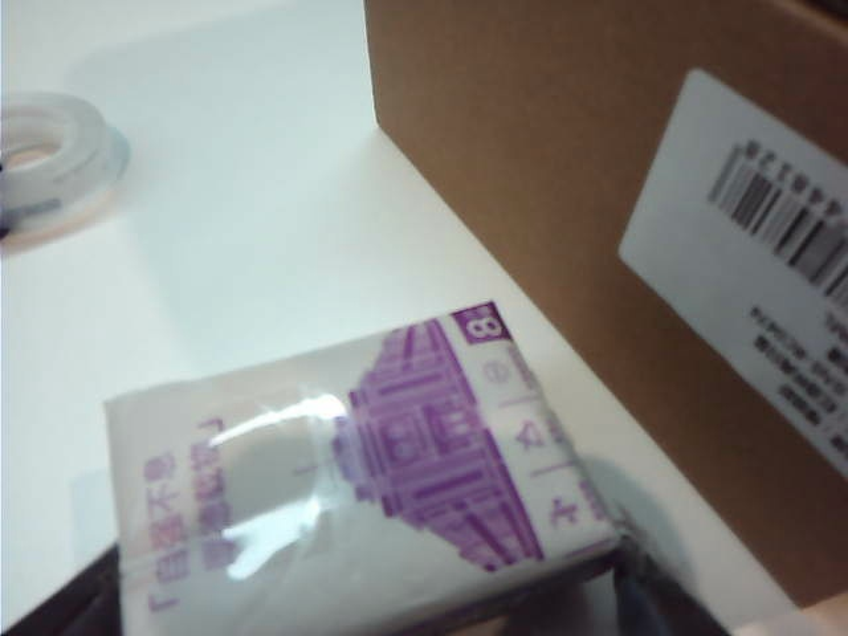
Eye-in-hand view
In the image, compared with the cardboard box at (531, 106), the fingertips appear lower.
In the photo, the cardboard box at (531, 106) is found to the right of the gripper.
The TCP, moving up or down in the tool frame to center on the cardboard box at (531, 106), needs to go 5.8 cm up.
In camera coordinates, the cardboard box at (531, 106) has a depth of 12.4 cm.
